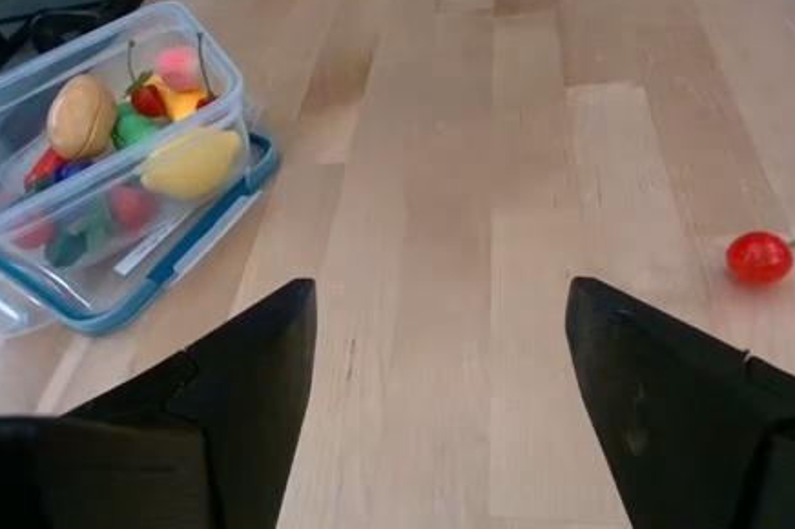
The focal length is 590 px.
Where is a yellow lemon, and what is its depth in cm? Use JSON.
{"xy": [188, 166], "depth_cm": 34.0}
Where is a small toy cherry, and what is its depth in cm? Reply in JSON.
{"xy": [761, 256], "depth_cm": 25.1}
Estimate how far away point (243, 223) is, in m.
0.36
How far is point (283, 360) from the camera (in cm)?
8.5
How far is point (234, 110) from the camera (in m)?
0.33
